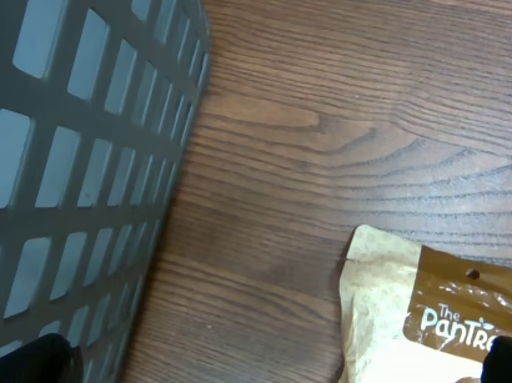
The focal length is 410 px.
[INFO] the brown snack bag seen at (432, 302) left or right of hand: Right
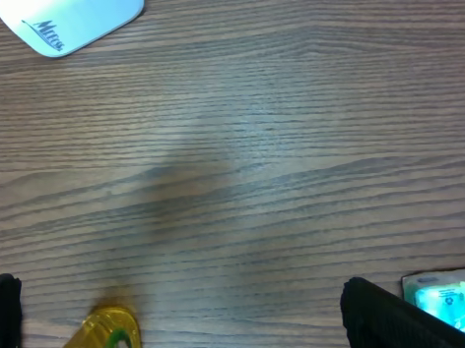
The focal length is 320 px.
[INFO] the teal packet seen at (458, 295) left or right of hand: Right
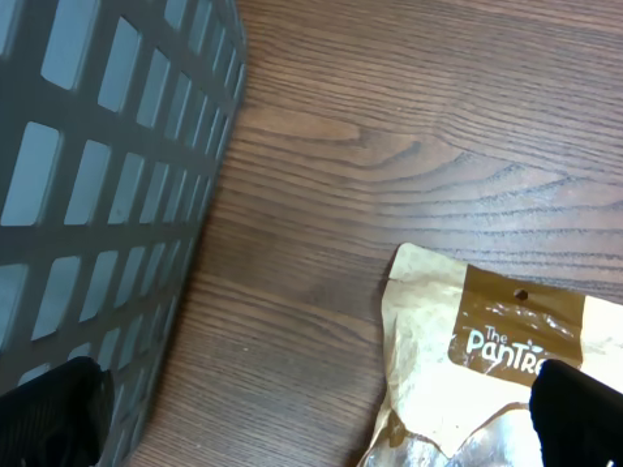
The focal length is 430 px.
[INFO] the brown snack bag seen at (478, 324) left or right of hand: Right
